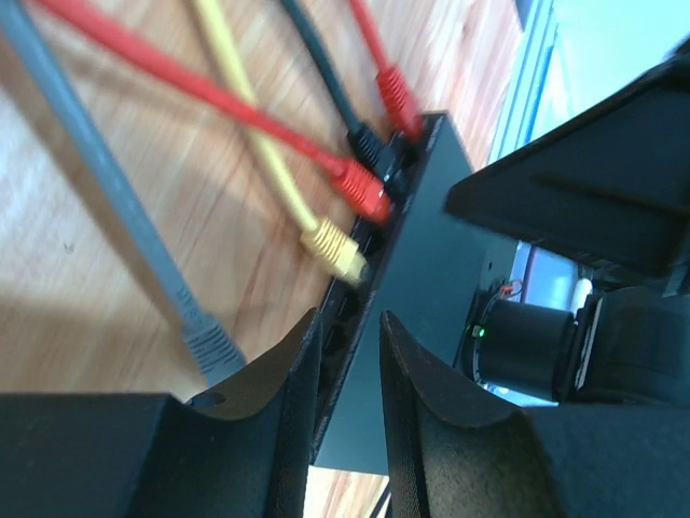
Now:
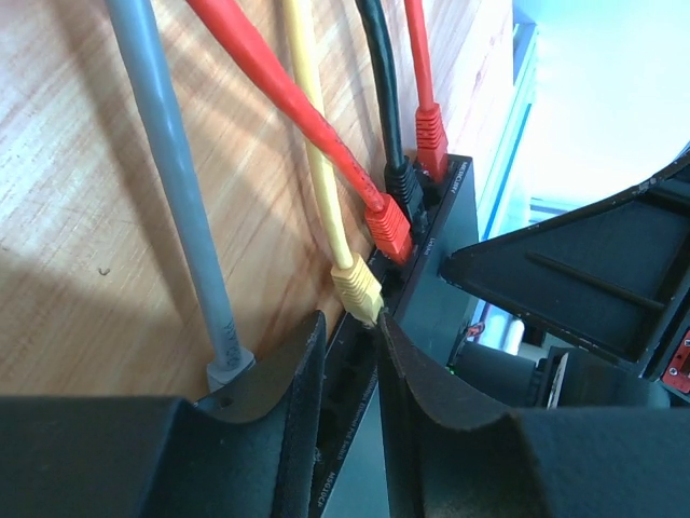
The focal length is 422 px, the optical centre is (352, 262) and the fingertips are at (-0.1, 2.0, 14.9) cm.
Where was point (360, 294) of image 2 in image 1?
[332, 253]
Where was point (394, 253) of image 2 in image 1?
[368, 214]
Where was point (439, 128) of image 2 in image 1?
[401, 89]
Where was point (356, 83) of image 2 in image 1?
[300, 61]
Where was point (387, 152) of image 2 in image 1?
[344, 121]
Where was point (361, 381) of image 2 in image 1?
[349, 334]
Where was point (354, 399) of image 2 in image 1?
[343, 352]
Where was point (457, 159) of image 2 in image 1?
[430, 115]
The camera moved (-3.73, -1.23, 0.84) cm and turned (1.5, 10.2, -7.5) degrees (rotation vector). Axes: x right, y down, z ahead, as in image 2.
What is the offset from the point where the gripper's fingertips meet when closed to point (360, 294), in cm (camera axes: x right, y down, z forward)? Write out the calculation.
Match in image 1: (332, 253)
Lens distortion: small
Corrected for the turn = (332, 253) rotated by (-1.5, -10.2, 7.5) degrees = (256, 256)
Parallax in x = 256 - 360 = -104 px
Pixels from centre = 256 - 352 = -96 px
Depth = (focal length * move right - pixels from centre * move ahead) / parallax = (422 * (-3.73) - (-96) * 0.84) / (-104) = (-1574.06 - (-80.64)) / (-104) = -1493.42 / (-104) = 14.4 cm
Right of the camera = (x - centre x) * depth / focal length = (360 - 352) * 14.4 / 422 = 0.3 cm
Down from the camera = (y - centre y) * depth / focal length = (294 - 262) * 14.4 / 422 = 1.1 cm
From the fingertips = (right, down, depth) - fingertips = (0.3, 1.1, 14.4) - (-0.1, 2.0, 14.9) = (0.4, -0.9, -0.5) cm
Between the fingers? maybe
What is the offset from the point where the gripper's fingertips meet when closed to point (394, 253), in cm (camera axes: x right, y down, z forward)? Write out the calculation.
Match in image 1: (368, 214)
Lens distortion: small
Corrected for the turn = (368, 214) rotated by (-1.5, -10.2, 7.5) degrees = (298, 222)
Parallax in x = 298 - 394 = -96 px
Pixels from centre = 298 - 352 = -54 px
Depth = (focal length * move right - pixels from centre * move ahead) / parallax = (422 * (-3.73) - (-54) * 0.84) / (-96) = (-1574.06 - (-45.36)) / (-96) = -1528.7 / (-96) = 15.9 cm
Right of the camera = (x - centre x) * depth / focal length = (394 - 352) * 15.9 / 422 = 1.6 cm
Down from the camera = (y - centre y) * depth / focal length = (253 - 262) * 15.9 / 422 = -0.3 cm
From the fingertips = (right, down, depth) - fingertips = (1.6, -0.3, 15.9) - (-0.1, 2.0, 14.9) = (1.7, -2.3, 1.0) cm
Between the fingers? no
